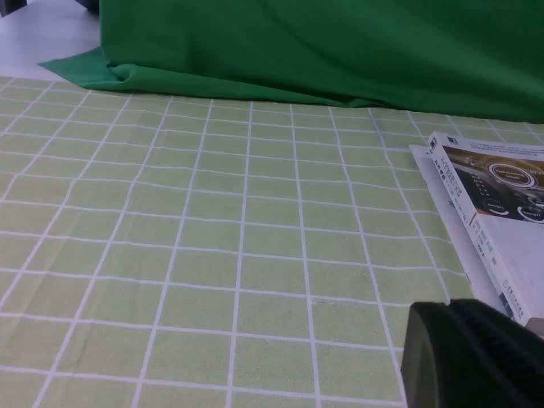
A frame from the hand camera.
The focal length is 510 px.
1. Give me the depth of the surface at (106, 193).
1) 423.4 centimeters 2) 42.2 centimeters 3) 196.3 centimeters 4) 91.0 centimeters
2)
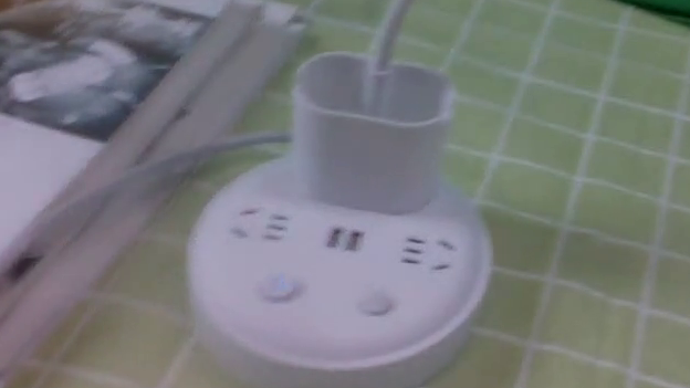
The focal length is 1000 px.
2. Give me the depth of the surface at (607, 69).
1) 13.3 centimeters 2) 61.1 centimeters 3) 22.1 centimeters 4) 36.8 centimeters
2)
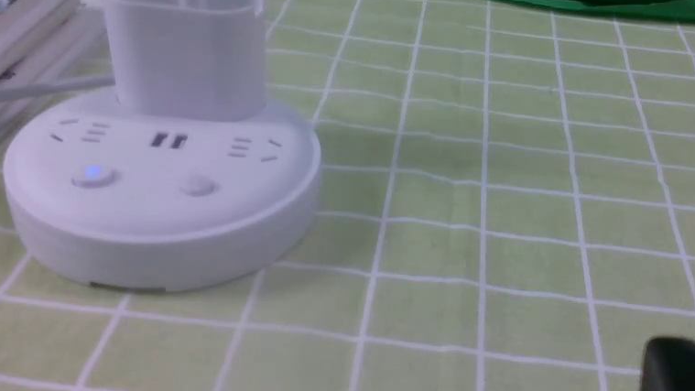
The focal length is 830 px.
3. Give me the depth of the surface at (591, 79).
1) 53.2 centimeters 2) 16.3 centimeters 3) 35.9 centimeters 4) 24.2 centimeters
1)
